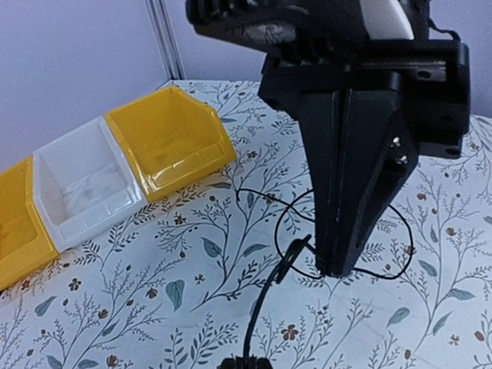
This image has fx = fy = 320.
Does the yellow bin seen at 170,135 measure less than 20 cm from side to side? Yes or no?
Yes
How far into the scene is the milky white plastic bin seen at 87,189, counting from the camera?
~436 mm
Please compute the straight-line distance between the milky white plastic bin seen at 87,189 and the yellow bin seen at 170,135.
~155 mm
